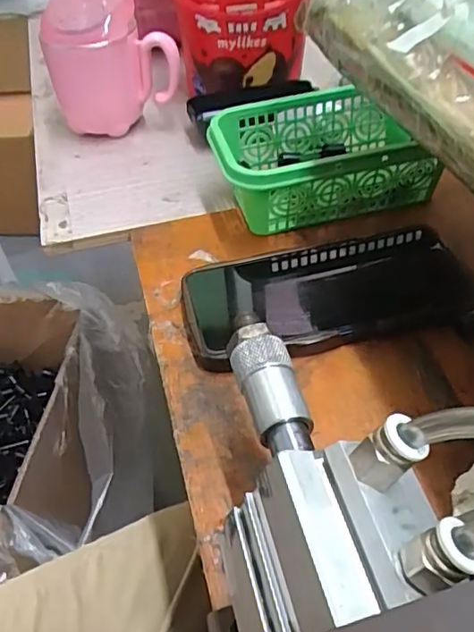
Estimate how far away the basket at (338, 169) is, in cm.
39.7
